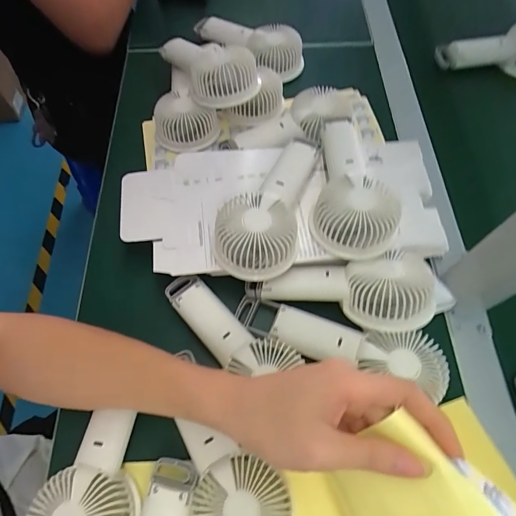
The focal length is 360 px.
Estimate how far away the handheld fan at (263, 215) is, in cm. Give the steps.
Opposite edges: (294, 139), (263, 281)
Physical span ≈ 15.4 cm
Span in pixels = sqrt((294 - 263)^2 + (281 - 139)^2) = 145 px
Distance from the camera = focal length * physical span / span in pixels = 360 * 15.4 / 145 = 38.2 cm
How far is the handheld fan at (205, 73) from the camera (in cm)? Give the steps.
Opposite edges: (160, 55), (257, 69)
Physical span ≈ 12.8 cm
Span in pixels = sqrt((257 - 160)^2 + (69 - 55)^2) = 98 px
Distance from the camera = focal length * physical span / span in pixels = 360 * 12.8 / 98 = 47.0 cm
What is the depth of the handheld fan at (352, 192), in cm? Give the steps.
Opposite edges: (352, 122), (334, 256)
Physical span ≈ 14.5 cm
Span in pixels = sqrt((352 - 334)^2 + (256 - 122)^2) = 135 px
Distance from the camera = focal length * physical span / span in pixels = 360 * 14.5 / 135 = 38.7 cm
